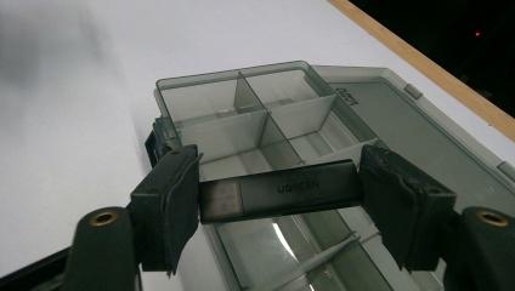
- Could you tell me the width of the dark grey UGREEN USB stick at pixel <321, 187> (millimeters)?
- 14 mm.
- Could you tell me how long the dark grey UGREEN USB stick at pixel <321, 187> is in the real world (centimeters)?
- 5.2 cm.
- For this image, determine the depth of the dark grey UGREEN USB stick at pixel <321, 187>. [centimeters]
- 8.5 cm.
